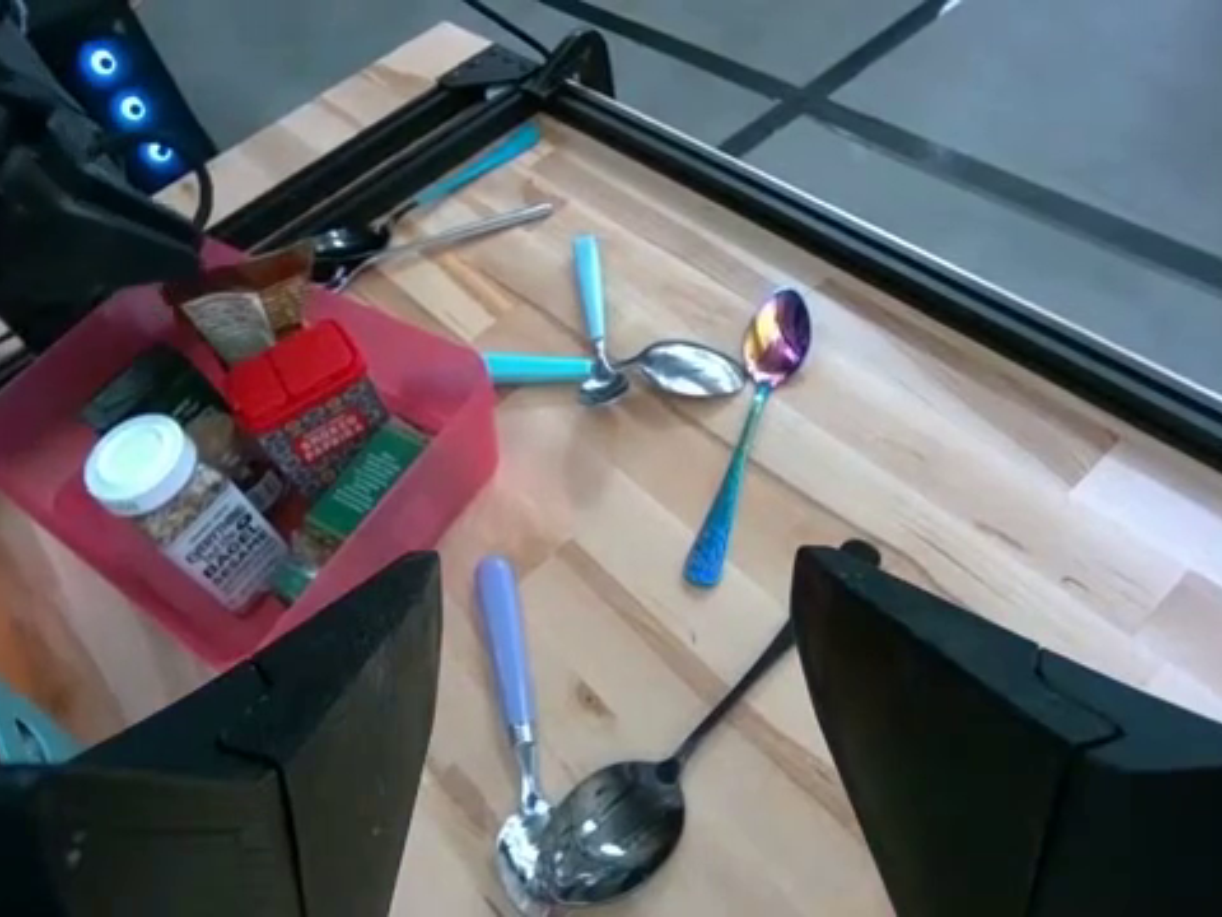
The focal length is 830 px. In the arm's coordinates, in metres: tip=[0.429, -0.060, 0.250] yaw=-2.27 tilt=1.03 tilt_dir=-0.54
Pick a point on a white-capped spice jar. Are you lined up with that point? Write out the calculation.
White-capped spice jar: pixel (182, 510)
Going straight down, the gripper lands at: (750, 907)
Gap right in the picture ≈ -0.215 m
Gap up in the picture ≈ 0.143 m
Picture right, in the arm's axes = (cos(yaw), sin(yaw)) = (cos(-2.27), sin(-2.27)) = (-0.644, -0.765)
Picture up, in the arm's axes = (-sin(yaw), cos(yaw)) = (0.765, -0.644)
Move = gap right × picture right + gap up × picture up = -0.215 × (-0.644, -0.765) + 0.143 × (0.765, -0.644) = (0.248, 0.072) m
Goal = tip + move = (0.429, -0.060) + (0.248, 0.072) = (0.677, 0.012) m
Distance to move = √(0.248² + 0.072²) = 0.258 m
Lined up (within 0.02 m)? 0.258 ≥ 0.02, so no
